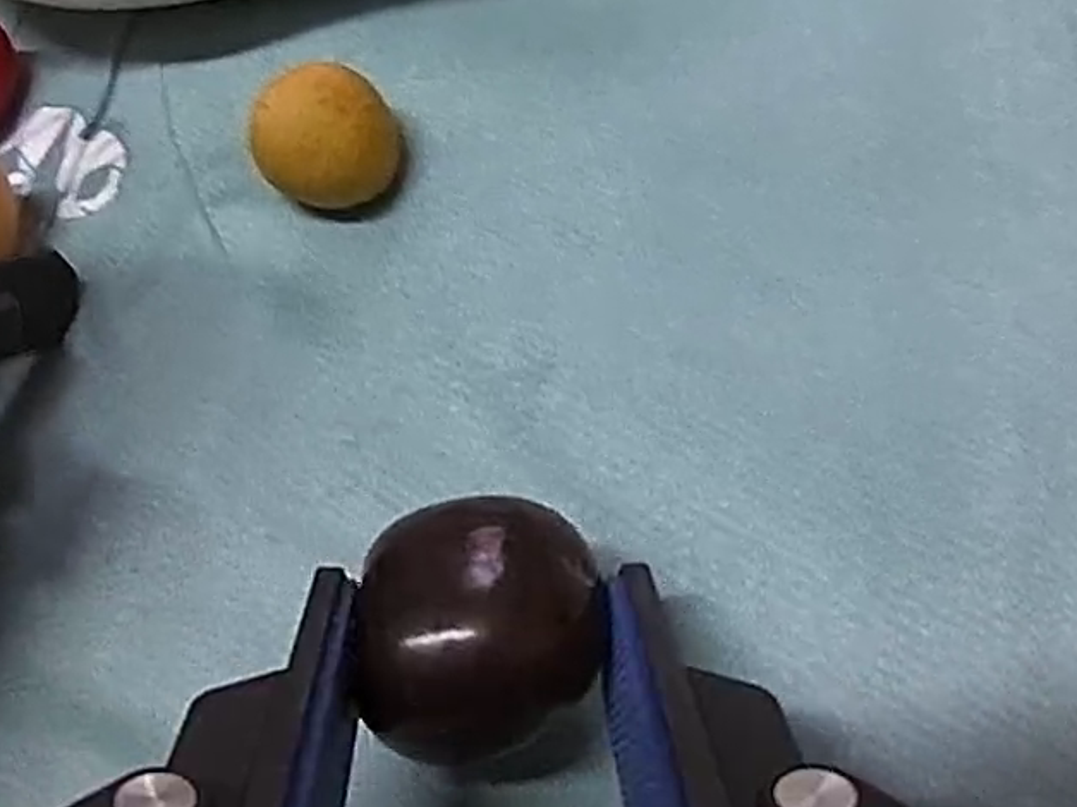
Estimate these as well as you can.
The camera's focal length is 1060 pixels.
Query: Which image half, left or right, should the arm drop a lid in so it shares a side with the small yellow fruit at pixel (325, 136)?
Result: Left.
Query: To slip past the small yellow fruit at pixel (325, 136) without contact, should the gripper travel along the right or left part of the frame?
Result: Right.
